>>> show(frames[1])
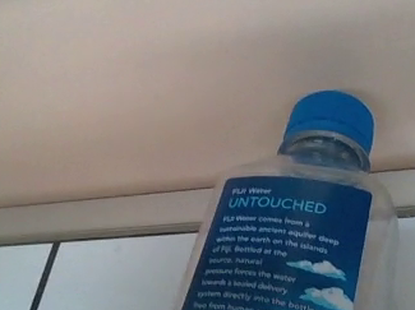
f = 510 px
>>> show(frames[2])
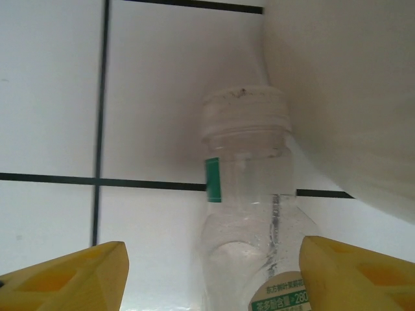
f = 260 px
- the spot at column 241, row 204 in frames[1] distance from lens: 0.132 m
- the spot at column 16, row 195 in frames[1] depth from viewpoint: 0.258 m
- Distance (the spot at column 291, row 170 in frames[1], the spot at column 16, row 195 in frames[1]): 0.172 m
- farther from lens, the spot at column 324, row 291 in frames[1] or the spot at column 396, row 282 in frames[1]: The spot at column 396, row 282 in frames[1]
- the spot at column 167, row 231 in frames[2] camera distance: 0.141 m
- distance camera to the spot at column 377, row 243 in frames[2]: 0.149 m
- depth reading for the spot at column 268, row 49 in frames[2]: 0.133 m
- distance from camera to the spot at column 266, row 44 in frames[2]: 0.135 m
